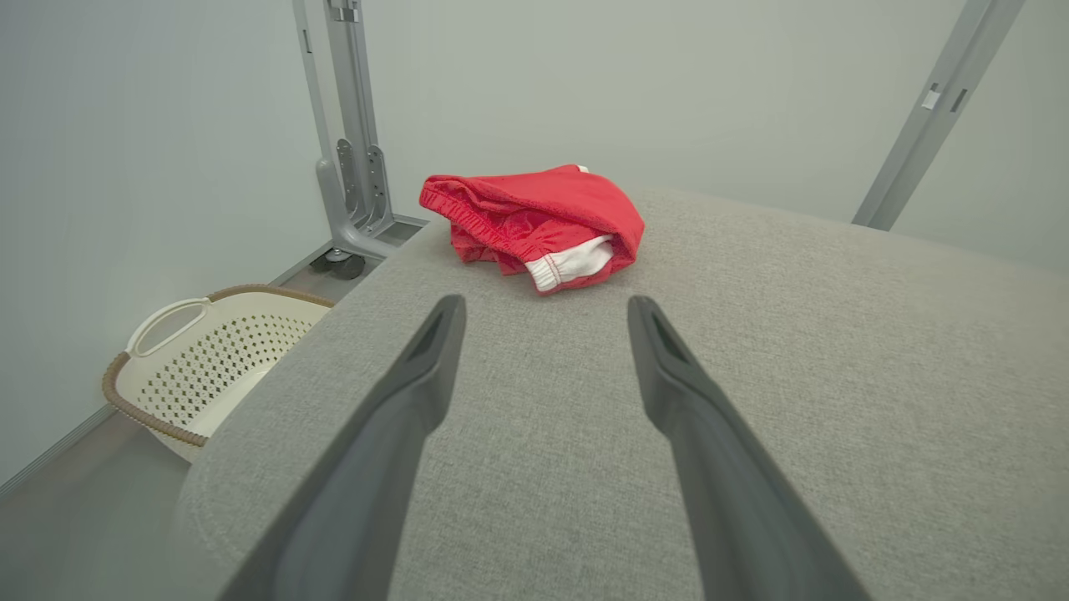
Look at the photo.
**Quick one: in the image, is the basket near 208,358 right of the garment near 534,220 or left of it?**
Left.

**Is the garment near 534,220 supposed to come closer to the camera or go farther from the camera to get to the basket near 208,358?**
Farther.

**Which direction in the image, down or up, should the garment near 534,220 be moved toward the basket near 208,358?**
Down.

